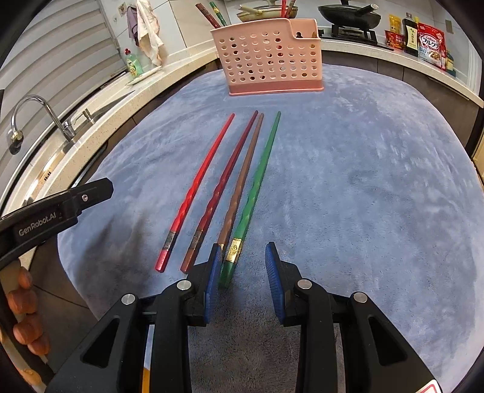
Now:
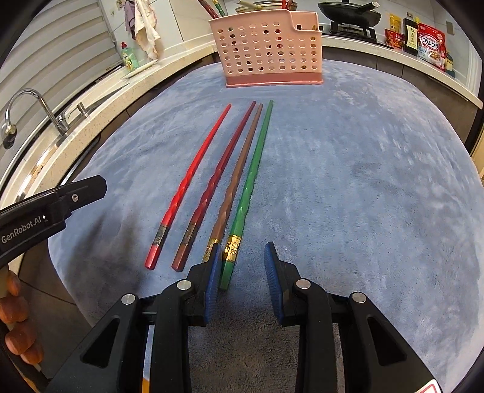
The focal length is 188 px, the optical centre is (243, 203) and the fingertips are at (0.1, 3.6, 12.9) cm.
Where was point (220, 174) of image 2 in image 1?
[224, 184]
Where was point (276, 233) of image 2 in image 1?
[275, 238]
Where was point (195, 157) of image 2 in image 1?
[201, 166]
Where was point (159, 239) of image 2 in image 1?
[169, 244]
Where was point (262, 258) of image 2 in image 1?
[263, 261]
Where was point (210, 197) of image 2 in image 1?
[215, 205]
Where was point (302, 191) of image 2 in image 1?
[300, 199]
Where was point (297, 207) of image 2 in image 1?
[296, 213]
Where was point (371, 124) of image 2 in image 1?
[370, 131]
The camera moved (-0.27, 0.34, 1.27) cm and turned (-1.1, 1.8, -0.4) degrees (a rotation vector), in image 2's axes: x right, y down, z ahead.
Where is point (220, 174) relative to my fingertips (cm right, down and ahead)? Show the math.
In image 1: (224, 184)
Lens distortion: small
Without the rotation = (224, 184) rotated by (1.1, -1.8, 0.4) degrees = (218, 180)
Disparity in y = 180 − 174 = 6 px, too small to triangulate
Depth ≈ 17.2 cm
Right of the camera = (x − centre x) × depth ÷ focal length = (220 − 243) × 17.2 ÷ 188 = -2.1 cm
Down from the camera = (y − centre y) × depth ÷ focal length = (174 − 203) × 17.2 ÷ 188 = -2.7 cm
From the fingertips = (right, down, depth) − fingertips = (-2.1, -2.7, 17.2) − (0.1, 3.6, 12.9) = (-2.2, -6.3, 4.3) cm
Between the fingers? no
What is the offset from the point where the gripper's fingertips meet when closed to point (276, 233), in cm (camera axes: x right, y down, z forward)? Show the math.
In image 1: (275, 238)
Lens distortion: small
Without the rotation = (275, 238) rotated by (1.1, -1.8, 0.4) degrees = (269, 234)
Disparity in x = 269 − 276 = -7 px, too small to triangulate
Depth ≈ 13.2 cm
Right of the camera = (x − centre x) × depth ÷ focal length = (276 − 243) × 13.2 ÷ 188 = 2.3 cm
Down from the camera = (y − centre y) × depth ÷ focal length = (233 − 203) × 13.2 ÷ 188 = 2.1 cm
From the fingertips = (right, down, depth) − fingertips = (2.3, 2.1, 13.2) − (0.1, 3.6, 12.9) = (2.2, -1.5, 0.3) cm
Between the fingers? maybe
